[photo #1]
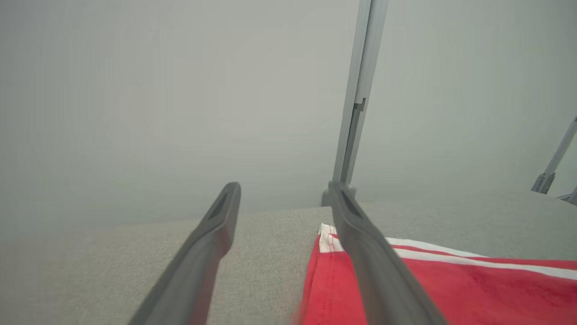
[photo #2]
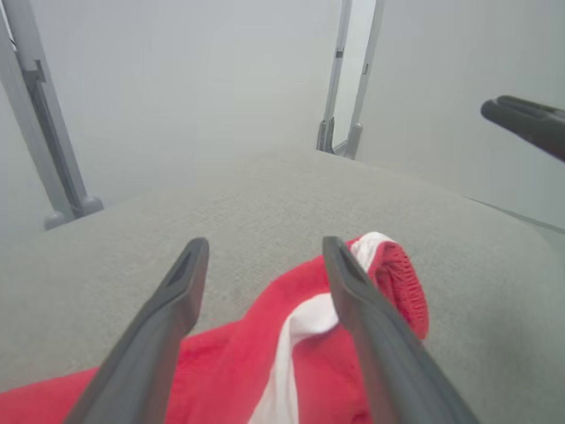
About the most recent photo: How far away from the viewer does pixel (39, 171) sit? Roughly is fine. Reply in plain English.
About 20 in.
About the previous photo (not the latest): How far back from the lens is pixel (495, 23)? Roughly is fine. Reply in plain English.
Pixel (495, 23) sits about 23 in away.
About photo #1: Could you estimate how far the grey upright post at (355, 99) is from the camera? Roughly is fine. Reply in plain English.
I'd say 23 in.
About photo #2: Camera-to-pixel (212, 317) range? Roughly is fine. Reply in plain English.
Roughly 8 in from the viewpoint.
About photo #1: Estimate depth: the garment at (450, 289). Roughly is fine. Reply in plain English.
Close to 8 in.
